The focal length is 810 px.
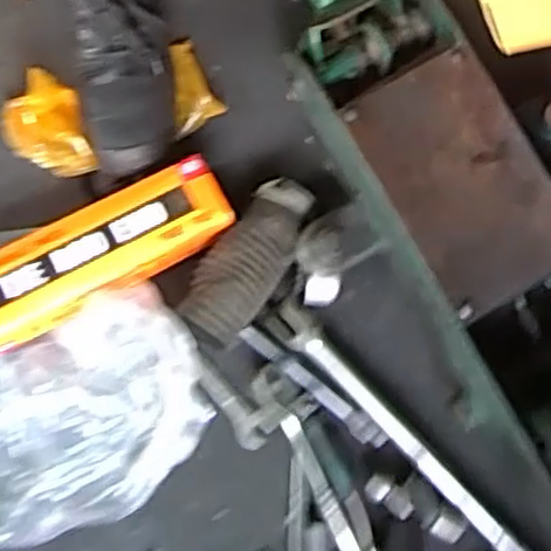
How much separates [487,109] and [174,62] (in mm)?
329

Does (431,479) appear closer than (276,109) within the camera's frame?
Yes

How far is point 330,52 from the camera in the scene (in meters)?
0.830

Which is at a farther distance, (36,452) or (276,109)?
(276,109)

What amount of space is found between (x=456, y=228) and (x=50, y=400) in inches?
17.36

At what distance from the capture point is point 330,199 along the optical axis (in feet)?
2.799

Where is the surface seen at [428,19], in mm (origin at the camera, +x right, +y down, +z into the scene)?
(154, -258, 814)

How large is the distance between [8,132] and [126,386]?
0.285 m

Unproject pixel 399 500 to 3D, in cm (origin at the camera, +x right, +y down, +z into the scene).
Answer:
(12.5, 22.8, 82.8)

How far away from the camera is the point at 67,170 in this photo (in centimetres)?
83.0

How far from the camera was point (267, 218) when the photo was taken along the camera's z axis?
80.1 centimetres

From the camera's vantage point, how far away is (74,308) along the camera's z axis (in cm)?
79.1

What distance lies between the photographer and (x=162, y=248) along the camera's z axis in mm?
801

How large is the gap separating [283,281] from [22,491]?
33.1cm

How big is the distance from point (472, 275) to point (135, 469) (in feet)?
1.247

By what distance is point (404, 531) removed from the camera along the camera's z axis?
81.5 cm

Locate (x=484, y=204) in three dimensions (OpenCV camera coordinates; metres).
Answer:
(0.199, -0.068, 0.775)

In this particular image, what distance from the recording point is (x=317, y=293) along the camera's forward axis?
830 millimetres

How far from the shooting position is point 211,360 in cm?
85.2

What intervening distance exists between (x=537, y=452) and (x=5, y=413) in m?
0.521

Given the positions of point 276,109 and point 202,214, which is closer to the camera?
point 202,214
